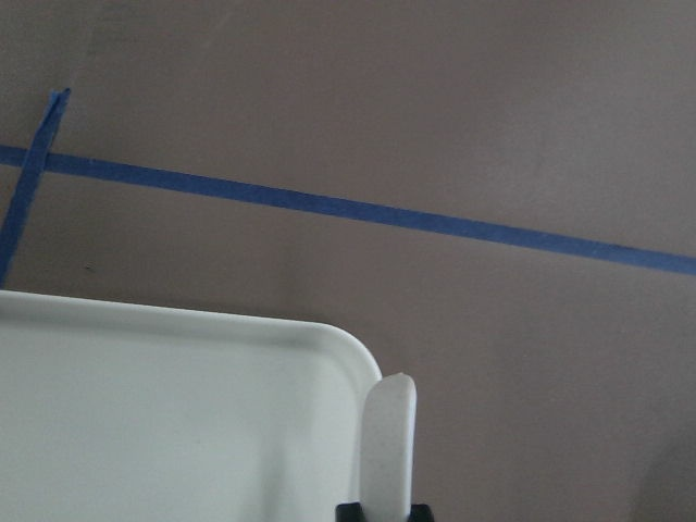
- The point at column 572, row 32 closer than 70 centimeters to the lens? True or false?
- True
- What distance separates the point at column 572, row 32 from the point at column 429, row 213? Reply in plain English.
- The point at column 429, row 213 lies at a distance from the point at column 572, row 32 of about 15.4 centimeters.
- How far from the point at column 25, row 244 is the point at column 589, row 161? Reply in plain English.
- Measured in 3D, the distance from the point at column 589, row 161 to the point at column 25, row 244 is 29.5 centimeters.
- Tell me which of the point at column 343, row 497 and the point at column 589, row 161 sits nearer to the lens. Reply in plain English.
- Checking the point at column 343, row 497 against the point at column 589, row 161, the one with less depth is the point at column 343, row 497.
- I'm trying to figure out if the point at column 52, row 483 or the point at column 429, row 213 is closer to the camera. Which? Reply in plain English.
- Comparing the point at column 52, row 483 with the point at column 429, row 213, the nearer to the camera is the point at column 52, row 483.
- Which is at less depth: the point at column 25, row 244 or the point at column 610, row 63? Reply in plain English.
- Of the point at column 25, row 244 and the point at column 610, row 63, the one in front from the camera's view is the point at column 25, row 244.
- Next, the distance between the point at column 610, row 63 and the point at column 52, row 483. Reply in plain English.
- In the real scene, the point at column 610, row 63 and the point at column 52, row 483 are separated by 36.4 centimeters, point to point.
